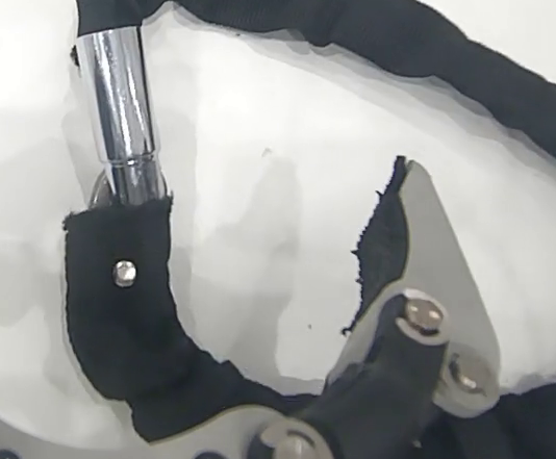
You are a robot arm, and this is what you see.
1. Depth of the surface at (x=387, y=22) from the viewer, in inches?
Around 6.9 in
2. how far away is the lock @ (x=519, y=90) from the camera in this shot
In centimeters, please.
Around 17.9 cm
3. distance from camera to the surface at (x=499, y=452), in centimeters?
Around 9.2 cm
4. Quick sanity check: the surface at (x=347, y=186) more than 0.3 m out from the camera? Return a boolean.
False
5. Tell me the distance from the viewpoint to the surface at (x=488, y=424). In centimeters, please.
Around 9.5 cm
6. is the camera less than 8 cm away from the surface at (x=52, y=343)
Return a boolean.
False
